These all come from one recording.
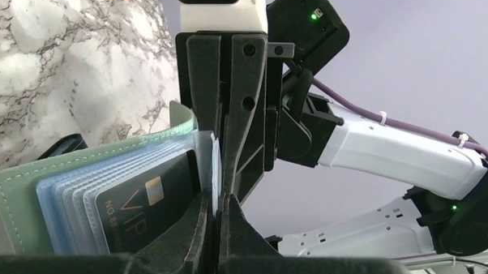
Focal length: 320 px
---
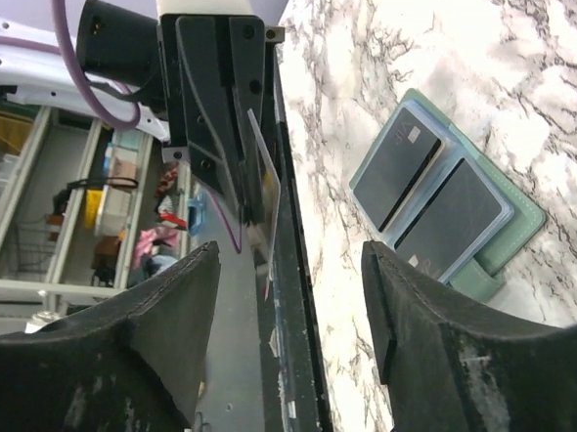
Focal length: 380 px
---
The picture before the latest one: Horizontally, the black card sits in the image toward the left.
